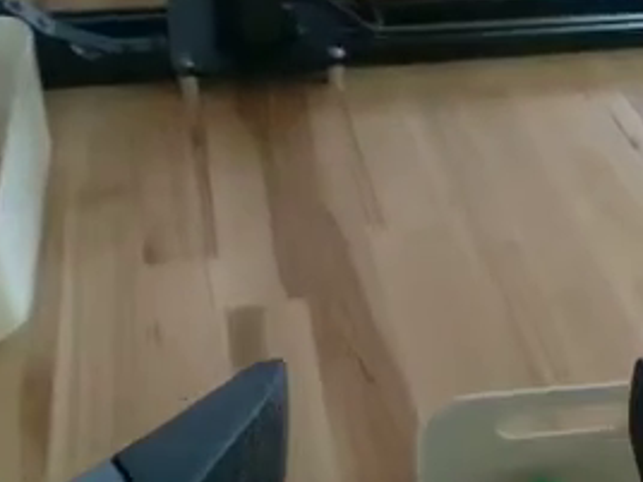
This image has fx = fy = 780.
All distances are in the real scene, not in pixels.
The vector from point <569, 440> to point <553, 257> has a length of 0.16 meters.
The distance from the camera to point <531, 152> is 0.53 meters.
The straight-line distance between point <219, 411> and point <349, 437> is 0.30 meters.
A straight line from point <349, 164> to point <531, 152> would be 0.13 meters long.
